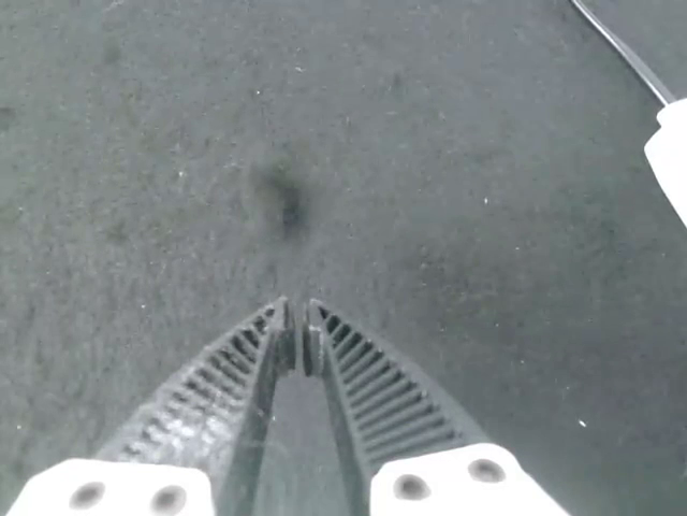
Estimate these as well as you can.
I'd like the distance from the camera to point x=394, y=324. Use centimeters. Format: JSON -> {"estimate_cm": 17.5}
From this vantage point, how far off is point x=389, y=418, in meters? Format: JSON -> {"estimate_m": 0.092}
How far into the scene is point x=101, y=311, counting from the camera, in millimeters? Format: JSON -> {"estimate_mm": 194}
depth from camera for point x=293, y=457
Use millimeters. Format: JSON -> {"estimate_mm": 168}
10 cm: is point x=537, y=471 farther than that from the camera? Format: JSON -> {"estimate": true}
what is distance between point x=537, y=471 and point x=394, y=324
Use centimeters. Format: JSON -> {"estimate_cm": 6.4}
